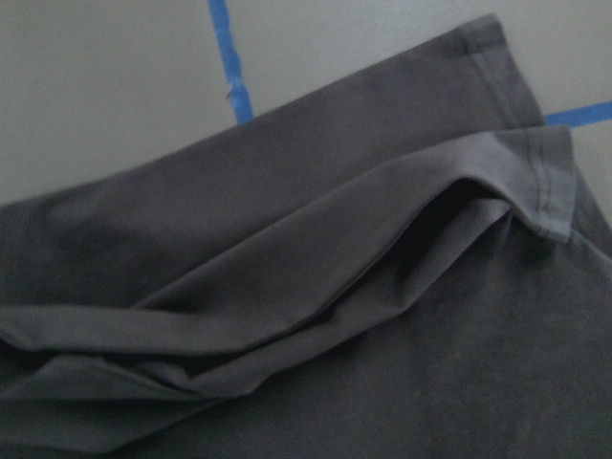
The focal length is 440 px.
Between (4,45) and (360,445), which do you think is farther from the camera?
(4,45)

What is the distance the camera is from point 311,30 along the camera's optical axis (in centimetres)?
24.9

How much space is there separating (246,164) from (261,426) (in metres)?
0.138

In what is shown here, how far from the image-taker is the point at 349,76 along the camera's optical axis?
24.5 centimetres

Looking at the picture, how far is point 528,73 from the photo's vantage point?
24.2 centimetres

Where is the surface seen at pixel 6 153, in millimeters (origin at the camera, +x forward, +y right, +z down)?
(249, -170, -42)

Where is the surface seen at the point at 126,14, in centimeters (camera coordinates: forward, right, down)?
(25.4, -10.4, -12.3)

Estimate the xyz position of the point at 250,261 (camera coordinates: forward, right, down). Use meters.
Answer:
(0.233, -0.030, 0.018)

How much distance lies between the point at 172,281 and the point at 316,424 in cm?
10.5

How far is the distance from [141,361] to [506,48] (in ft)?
0.830

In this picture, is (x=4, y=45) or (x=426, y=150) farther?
(x=4, y=45)

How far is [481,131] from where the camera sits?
23.8 cm

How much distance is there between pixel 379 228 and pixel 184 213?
105 millimetres

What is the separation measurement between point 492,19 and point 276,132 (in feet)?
0.444

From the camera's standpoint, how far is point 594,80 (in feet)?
0.787

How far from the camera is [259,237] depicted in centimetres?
23.4

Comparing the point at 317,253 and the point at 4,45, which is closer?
the point at 317,253

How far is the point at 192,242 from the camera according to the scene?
0.239m

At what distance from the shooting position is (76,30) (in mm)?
254

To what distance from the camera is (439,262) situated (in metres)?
0.225

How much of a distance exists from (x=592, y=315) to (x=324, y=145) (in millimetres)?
165
